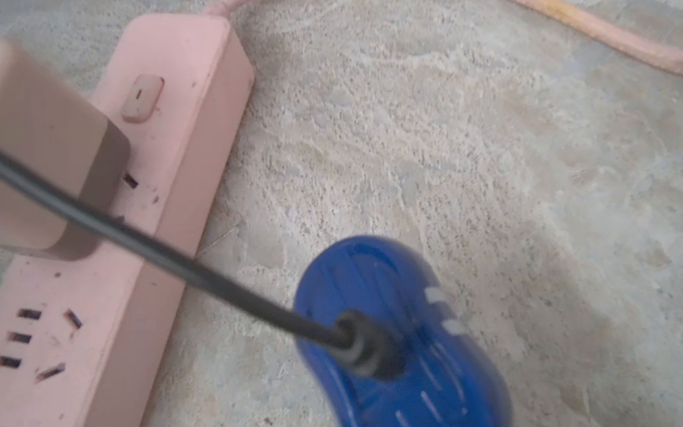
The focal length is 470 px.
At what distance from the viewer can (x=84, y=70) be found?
0.23m

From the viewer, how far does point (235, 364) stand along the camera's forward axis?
15.9cm

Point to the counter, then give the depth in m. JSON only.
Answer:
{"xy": [663, 199], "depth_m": 0.144}

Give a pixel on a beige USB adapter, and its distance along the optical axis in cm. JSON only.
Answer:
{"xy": [42, 121], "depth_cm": 13.7}

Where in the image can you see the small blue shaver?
(401, 381)

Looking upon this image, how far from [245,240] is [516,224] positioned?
9.6cm

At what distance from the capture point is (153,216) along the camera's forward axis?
0.16 meters

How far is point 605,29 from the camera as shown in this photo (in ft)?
0.56

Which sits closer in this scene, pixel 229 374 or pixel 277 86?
pixel 229 374

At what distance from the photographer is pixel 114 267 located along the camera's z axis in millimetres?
150

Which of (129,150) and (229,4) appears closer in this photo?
(129,150)

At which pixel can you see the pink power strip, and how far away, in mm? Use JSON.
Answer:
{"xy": [61, 359], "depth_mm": 143}

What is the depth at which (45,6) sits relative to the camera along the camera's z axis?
25.8cm

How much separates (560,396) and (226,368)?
0.10 meters

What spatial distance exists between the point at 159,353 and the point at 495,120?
138 millimetres

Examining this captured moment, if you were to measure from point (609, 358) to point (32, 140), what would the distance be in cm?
17.0

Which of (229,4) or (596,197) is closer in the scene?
(596,197)

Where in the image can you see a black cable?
(161,256)

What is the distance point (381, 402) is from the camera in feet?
0.28

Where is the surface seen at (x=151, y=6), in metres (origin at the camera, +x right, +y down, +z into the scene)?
(-0.089, -0.093, 0.240)

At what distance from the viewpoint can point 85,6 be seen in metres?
0.25

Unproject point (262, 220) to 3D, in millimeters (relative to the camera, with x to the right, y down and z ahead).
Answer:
(-28, 2, 178)
